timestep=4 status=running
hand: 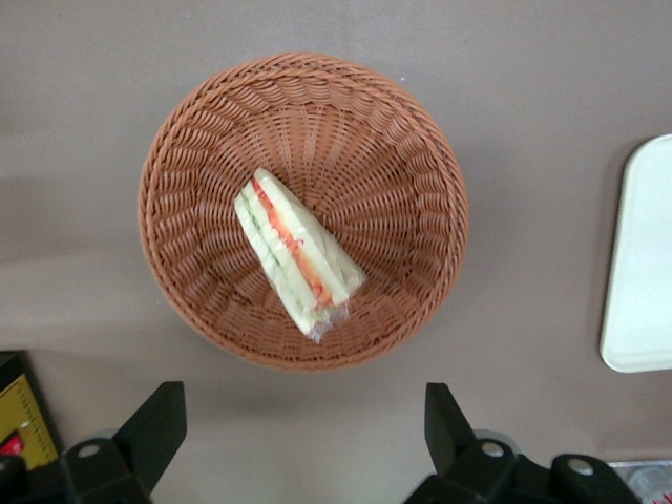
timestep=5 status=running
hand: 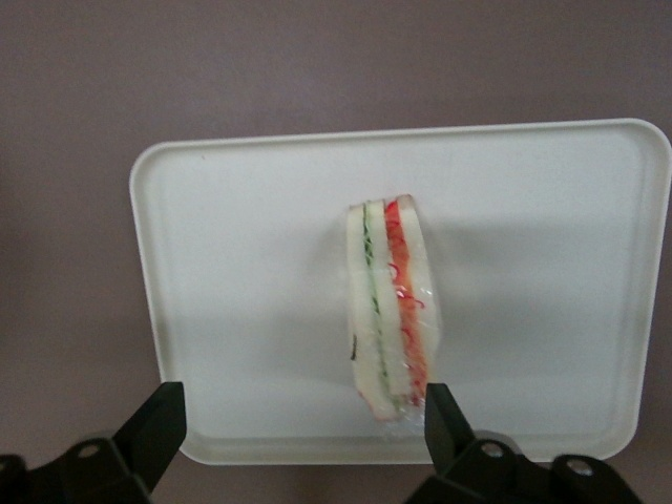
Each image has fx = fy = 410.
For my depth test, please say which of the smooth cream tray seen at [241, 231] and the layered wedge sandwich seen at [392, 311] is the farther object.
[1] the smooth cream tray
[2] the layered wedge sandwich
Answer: 1
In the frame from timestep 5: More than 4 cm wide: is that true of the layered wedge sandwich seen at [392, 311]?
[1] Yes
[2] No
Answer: 1
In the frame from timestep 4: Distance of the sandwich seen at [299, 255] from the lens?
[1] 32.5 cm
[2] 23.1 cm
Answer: 1
